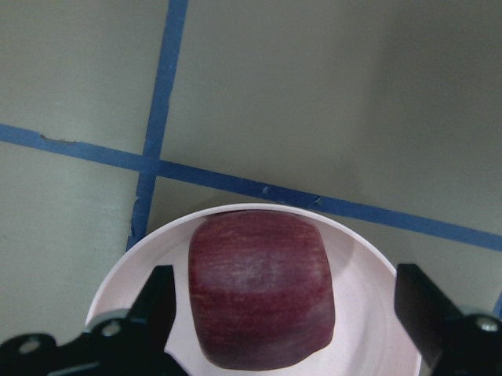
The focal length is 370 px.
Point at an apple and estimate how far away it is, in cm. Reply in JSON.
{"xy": [262, 301], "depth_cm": 15.0}
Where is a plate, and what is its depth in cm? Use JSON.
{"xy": [372, 345], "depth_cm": 23.5}
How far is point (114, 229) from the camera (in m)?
0.22
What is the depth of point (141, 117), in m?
0.20
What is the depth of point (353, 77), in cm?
20.2
